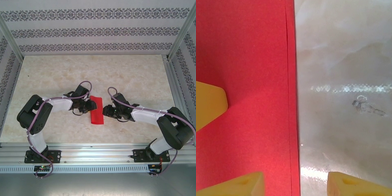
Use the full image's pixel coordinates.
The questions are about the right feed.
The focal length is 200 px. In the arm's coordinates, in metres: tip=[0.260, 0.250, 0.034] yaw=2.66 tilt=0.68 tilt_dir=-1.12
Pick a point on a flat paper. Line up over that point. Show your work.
Flat paper: at (235, 40)
Spot straight below the gripper: (319, 164)
Offset right in the image ~ -0.065 m
Offset up in the image ~ 0.080 m
Image right, in the arm's axes = (cos(yaw), sin(yaw)) = (cos(2.66), sin(2.66)) = (-0.886, 0.463)
Image up, in the arm's axes = (-sin(yaw), cos(yaw)) = (-0.463, -0.886)
Move = offset right * image right + offset up * image up = -0.065 * (-0.886, 0.463) + 0.080 * (-0.463, -0.886) = (0.021, -0.101) m
Goal = tip + move = (0.260, 0.250) + (0.021, -0.101) = (0.281, 0.149) m
Distance to move = sqrt(0.021**2 + (-0.101)**2) = 0.103 m
Lined up before moving (within 0.02 m)? 0.103 >= 0.02, so no
